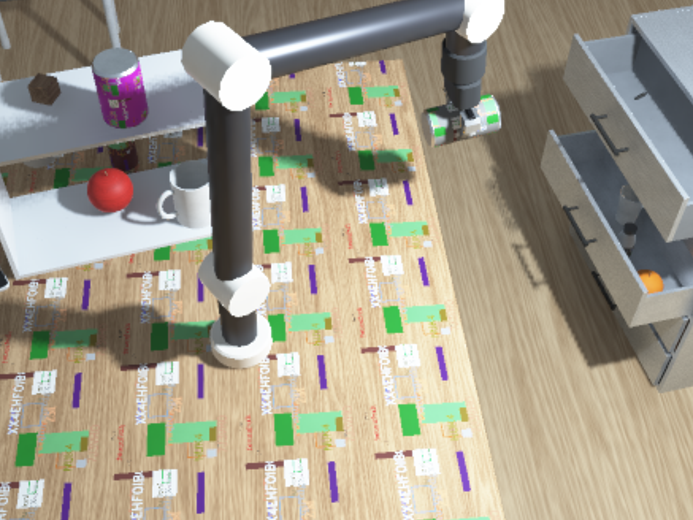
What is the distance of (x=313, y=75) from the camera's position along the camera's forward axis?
6.756 feet

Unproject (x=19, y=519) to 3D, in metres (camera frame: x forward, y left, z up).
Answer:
(1.381, 0.479, -0.380)

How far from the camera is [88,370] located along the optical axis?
1553 millimetres

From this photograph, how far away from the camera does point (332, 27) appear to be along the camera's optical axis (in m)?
1.240

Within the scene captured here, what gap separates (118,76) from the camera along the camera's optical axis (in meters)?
1.451

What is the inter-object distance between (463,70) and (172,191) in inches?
22.21

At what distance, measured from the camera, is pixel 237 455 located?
1.455 m

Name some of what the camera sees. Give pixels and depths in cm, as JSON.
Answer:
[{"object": "block", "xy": [43, 89], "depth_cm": 154.2}, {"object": "can", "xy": [119, 87], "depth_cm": 146.5}]

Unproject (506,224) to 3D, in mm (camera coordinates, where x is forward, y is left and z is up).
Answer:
(2794, -469, 105)

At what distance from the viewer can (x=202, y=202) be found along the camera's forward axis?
5.588ft

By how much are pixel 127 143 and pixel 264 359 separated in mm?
534

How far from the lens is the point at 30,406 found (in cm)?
150.6

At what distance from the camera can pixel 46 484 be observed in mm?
1418
